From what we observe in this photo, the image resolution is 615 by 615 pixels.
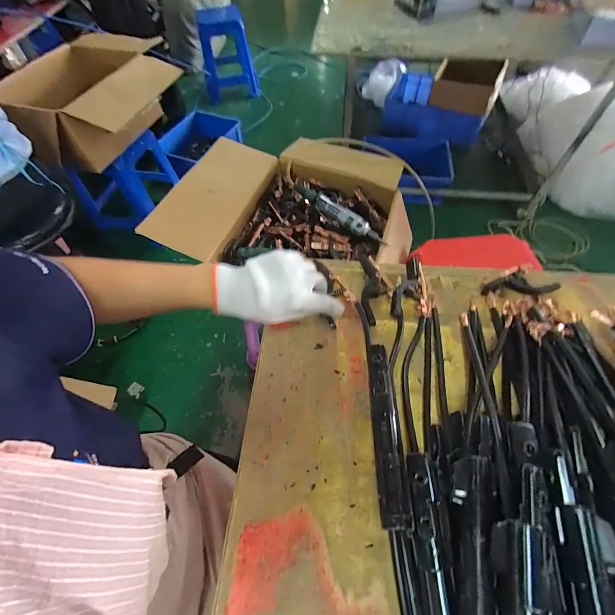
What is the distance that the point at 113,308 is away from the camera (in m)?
0.373

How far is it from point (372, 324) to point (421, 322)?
2.77 inches

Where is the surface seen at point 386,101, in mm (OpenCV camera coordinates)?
(531, -1386, 2088)

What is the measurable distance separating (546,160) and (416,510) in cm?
189.9

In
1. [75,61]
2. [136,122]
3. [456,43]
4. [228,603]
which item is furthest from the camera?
[75,61]

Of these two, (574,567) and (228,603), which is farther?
(228,603)

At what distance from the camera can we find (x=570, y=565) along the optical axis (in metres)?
0.240

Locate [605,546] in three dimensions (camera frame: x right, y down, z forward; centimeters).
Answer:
(22.7, 18.2, 23.6)

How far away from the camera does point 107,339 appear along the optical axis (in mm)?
1289

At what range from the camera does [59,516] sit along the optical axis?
0.180 m

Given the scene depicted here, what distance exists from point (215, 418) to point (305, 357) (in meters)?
0.824

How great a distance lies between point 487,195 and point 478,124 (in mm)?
512

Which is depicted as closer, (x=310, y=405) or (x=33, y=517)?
(x=33, y=517)

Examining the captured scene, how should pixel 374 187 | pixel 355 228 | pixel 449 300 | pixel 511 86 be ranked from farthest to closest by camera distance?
pixel 511 86 > pixel 374 187 > pixel 355 228 > pixel 449 300

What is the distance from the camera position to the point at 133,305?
1.236 feet

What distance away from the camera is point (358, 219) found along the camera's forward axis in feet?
2.422

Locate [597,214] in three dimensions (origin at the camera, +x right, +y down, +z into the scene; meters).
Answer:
(1.429, -0.458, 1.533)

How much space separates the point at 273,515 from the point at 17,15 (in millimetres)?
2005

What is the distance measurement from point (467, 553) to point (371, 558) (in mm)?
104

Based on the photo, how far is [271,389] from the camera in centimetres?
41.6

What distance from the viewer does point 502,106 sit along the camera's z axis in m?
1.875

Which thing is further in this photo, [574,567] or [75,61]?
[75,61]

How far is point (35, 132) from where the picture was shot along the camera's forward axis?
1.061 metres
